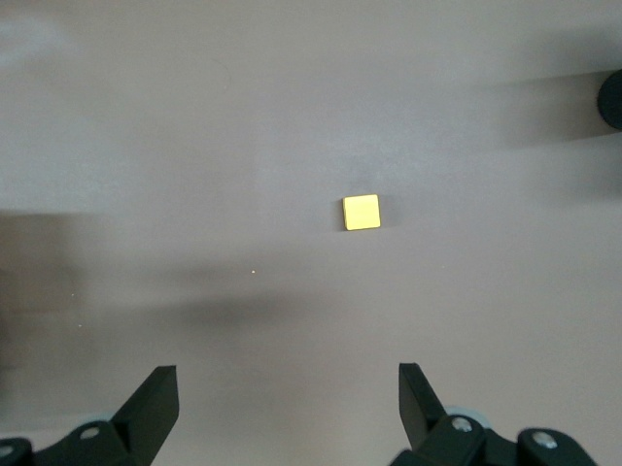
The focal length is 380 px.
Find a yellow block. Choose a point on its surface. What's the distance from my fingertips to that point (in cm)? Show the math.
Where the fingertips would meet: pixel (288, 371), depth ≈ 16.4 cm
Yellow block: pixel (362, 209), depth ≈ 57.3 cm
Ahead = object depth − fingertip depth = 57.3 − 16.4 = 40.9 cm
Right of the fingertips ≈ 8.5 cm
Down from the fingertips ≈ -9.8 cm
Total distance = √(ahead² + right² + down²) = √(40.9² + 8.5² + (-9.8)²) = 42.9 cm
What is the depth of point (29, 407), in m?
0.656
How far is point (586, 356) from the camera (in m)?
0.620
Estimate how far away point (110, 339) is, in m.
0.640
